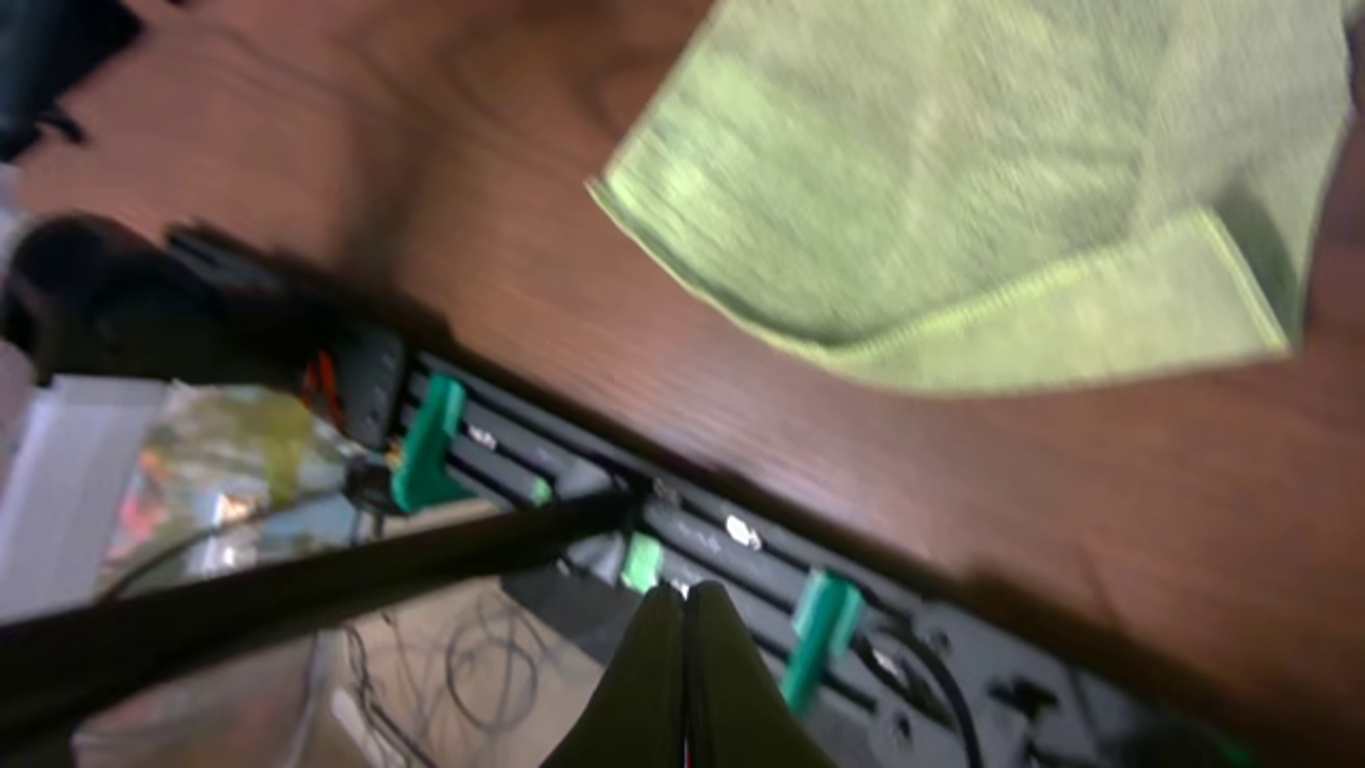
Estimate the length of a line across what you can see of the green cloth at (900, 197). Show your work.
Real size ≈ 29.2 cm
Edge pixels: (598, 197), (1321, 197)
Size in pixels = 1321 − 598 = 723 px
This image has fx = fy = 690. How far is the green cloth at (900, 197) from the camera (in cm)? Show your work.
Distance from the camera = focal length × real size ÷ size in pixels = 690 × 29.2 ÷ 723 = 27.9 cm
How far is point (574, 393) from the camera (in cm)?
37.5
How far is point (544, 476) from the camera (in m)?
0.362
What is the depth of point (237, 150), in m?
0.536
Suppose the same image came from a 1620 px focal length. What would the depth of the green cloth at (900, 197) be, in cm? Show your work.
Distance from the camera = focal length × real size ÷ size in pixels = 1620 × 29.2 ÷ 723 = 65.4 cm
